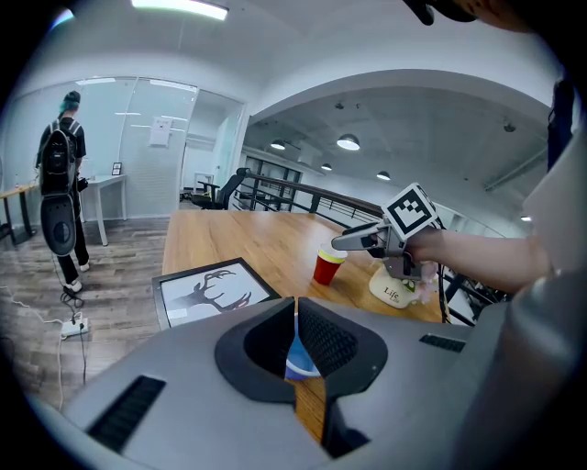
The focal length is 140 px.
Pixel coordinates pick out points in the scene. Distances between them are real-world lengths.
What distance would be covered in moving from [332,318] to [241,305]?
0.20 meters

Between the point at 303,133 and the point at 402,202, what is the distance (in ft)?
18.41

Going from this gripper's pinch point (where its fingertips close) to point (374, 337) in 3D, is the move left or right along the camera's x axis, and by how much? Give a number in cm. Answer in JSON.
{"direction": "right", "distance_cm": 2.7}

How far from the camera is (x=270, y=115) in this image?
2145 mm

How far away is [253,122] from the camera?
2.56m

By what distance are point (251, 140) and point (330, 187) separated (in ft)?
12.23

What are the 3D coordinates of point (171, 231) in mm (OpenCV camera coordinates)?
(-404, -1, 368)

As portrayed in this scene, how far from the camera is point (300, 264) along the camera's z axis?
406 mm

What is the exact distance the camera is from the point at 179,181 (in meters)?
1.98

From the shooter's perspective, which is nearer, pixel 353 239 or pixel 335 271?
pixel 353 239

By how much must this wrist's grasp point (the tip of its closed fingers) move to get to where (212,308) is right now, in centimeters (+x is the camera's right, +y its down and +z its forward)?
(-14.3, 7.4, 8.4)

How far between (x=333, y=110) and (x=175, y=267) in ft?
14.14

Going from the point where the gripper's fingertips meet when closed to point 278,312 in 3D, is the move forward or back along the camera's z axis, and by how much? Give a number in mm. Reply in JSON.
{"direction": "back", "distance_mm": 28}

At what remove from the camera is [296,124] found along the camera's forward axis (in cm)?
400.3

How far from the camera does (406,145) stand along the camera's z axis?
9.436 ft

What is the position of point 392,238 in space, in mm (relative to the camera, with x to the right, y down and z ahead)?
(162, 10, 201)

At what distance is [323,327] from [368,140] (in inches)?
201.02

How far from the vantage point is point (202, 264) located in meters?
0.29

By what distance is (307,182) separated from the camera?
6.03 meters

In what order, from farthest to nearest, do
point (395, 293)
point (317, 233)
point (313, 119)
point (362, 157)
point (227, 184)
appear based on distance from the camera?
point (362, 157)
point (313, 119)
point (227, 184)
point (317, 233)
point (395, 293)

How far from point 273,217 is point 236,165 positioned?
2.46 metres

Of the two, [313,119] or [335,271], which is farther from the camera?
[313,119]

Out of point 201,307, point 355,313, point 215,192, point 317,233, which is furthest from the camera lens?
point 215,192

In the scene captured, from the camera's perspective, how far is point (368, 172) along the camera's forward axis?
4.59m

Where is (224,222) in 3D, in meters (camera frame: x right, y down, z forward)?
(-0.293, -0.040, 0.546)

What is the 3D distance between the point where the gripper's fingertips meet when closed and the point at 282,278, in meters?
0.23

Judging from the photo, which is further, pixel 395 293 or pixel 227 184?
pixel 227 184
